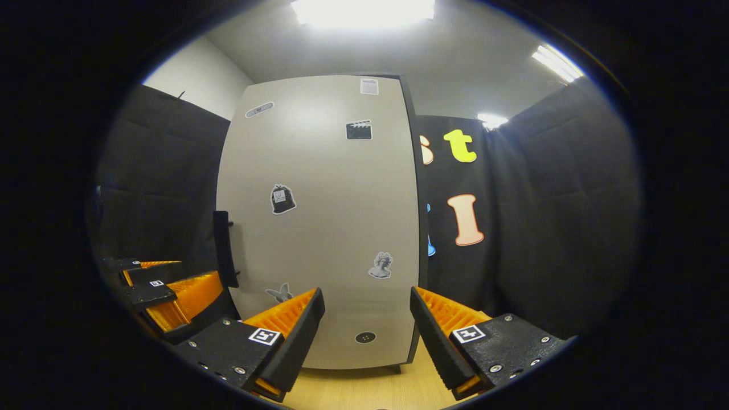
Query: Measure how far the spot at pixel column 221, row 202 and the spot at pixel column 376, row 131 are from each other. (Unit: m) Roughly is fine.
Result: 0.33 metres
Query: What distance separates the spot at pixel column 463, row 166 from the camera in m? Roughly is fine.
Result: Close to 0.95 metres.
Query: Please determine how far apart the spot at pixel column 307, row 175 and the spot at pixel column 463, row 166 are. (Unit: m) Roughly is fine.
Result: Roughly 0.98 metres in a straight line.
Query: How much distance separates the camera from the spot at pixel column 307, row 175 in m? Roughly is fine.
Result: Somewhere near 0.29 metres.
